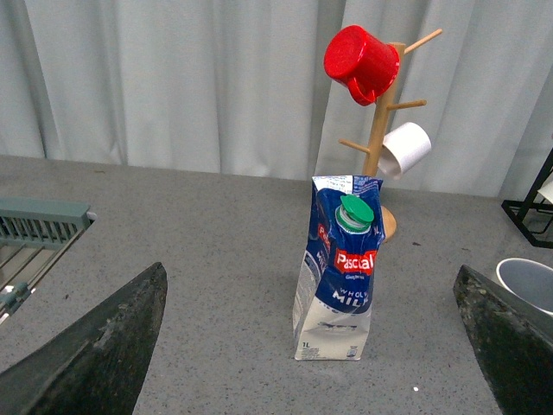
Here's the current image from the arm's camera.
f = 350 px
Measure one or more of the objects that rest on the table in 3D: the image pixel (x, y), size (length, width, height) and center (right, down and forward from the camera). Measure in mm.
blue milk carton: [332, 309], [78, 74, 199], [60, 79, 339] mm

